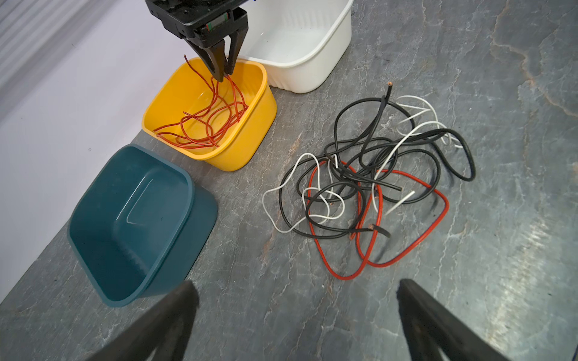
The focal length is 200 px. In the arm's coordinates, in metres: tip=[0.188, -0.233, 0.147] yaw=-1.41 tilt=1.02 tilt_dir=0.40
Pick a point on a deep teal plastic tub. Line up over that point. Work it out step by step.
Deep teal plastic tub: at (143, 220)
Going straight down, the gripper lands at: (340, 296)
Offset right in the image ≈ -0.330 m
Offset up in the image ≈ 0.116 m
Image right, in the arm's axes = (cos(yaw), sin(yaw)) = (cos(-1.41), sin(-1.41)) = (0.160, -0.987)
Image up, in the arm's axes = (-sin(yaw), cos(yaw)) = (0.987, 0.160)
Move = offset right · image right + offset up · image up = -0.330 · (0.160, -0.987) + 0.116 · (0.987, 0.160) = (0.062, 0.344) m
Target = tip + move = (0.188, -0.233) + (0.062, 0.344) = (0.250, 0.111) m
Length of the move = √(0.062² + 0.344²) = 0.350 m
Lined up to begin with (within 0.02 m)? 0.350 ≥ 0.02, so no
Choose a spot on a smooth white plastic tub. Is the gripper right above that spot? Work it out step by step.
Smooth white plastic tub: at (298, 39)
Going straight down, the gripper lands at: (340, 296)
Offset right in the image ≈ -0.027 m
Offset up in the image ≈ 0.417 m
Image right, in the arm's axes = (cos(yaw), sin(yaw)) = (cos(-1.41), sin(-1.41)) = (0.160, -0.987)
Image up, in the arm's axes = (-sin(yaw), cos(yaw)) = (0.987, 0.160)
Move = offset right · image right + offset up · image up = -0.027 · (0.160, -0.987) + 0.417 · (0.987, 0.160) = (0.407, 0.093) m
Target = tip + move = (0.188, -0.233) + (0.407, 0.093) = (0.595, -0.140) m
Length of the move = √(0.407² + 0.093²) = 0.417 m
Lined up (within 0.02 m)? 0.417 ≥ 0.02, so no
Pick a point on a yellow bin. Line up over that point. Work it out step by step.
Yellow bin: at (185, 94)
Going straight down, the gripper lands at: (340, 296)
Offset right in the image ≈ -0.267 m
Offset up in the image ≈ 0.346 m
Image right, in the arm's axes = (cos(yaw), sin(yaw)) = (cos(-1.41), sin(-1.41)) = (0.160, -0.987)
Image up, in the arm's axes = (-sin(yaw), cos(yaw)) = (0.987, 0.160)
Move = offset right · image right + offset up · image up = -0.267 · (0.160, -0.987) + 0.346 · (0.987, 0.160) = (0.299, 0.319) m
Target = tip + move = (0.188, -0.233) + (0.299, 0.319) = (0.487, 0.086) m
Length of the move = √(0.299² + 0.319²) = 0.437 m
Lined up to begin with (within 0.02 m)? 0.437 ≥ 0.02, so no
